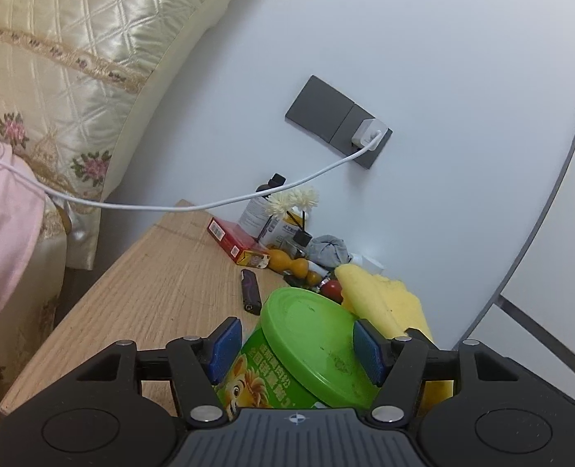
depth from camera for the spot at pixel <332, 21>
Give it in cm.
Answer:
approximately 40.4 cm
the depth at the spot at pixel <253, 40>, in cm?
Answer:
approximately 40.4 cm
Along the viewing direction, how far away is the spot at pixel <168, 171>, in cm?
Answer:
approximately 45.0 cm
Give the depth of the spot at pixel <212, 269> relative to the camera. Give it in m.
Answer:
approximately 0.308 m
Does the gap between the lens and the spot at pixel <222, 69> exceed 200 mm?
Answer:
yep
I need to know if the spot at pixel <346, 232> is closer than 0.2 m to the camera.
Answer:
nope
